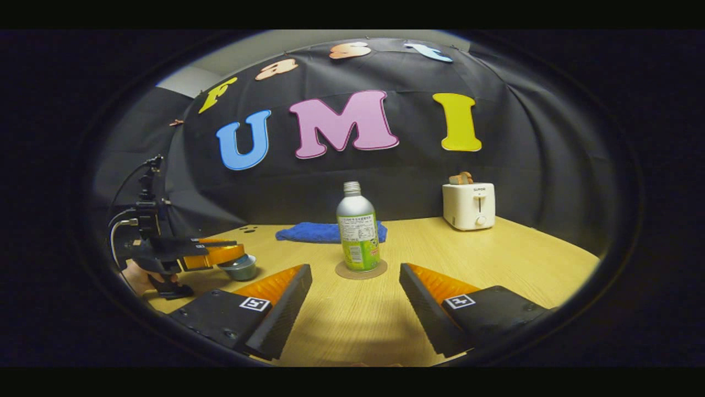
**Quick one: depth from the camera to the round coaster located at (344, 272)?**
0.292 m

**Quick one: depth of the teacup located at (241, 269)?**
0.237 m

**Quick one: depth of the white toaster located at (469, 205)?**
0.393 m

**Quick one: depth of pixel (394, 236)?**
0.483 m

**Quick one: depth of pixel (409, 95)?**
0.486 m

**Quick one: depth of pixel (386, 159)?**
0.574 m

